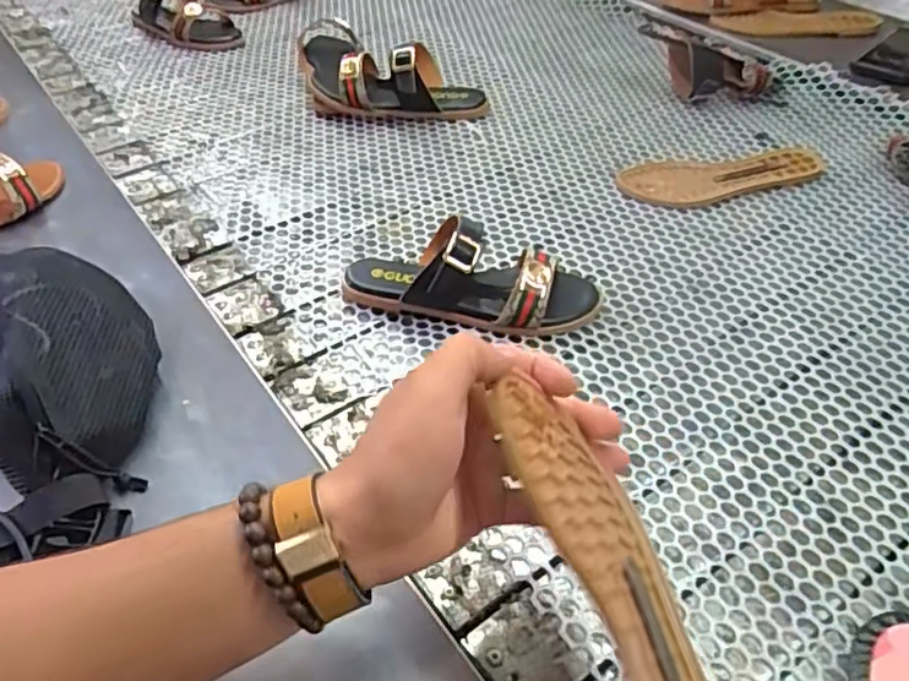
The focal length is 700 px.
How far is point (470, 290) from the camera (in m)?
0.57
